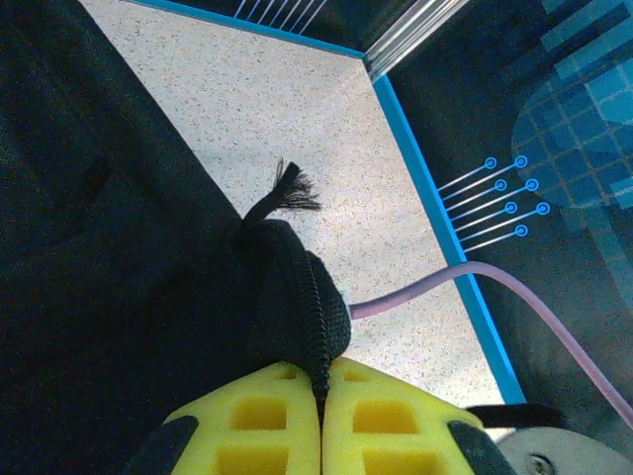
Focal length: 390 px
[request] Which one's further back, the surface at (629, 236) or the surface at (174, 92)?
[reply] the surface at (629, 236)
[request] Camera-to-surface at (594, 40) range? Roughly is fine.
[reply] approximately 47 cm
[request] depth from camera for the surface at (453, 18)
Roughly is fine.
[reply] approximately 58 cm
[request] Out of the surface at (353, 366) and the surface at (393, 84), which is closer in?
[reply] the surface at (353, 366)
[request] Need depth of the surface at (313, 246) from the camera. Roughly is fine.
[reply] approximately 42 cm
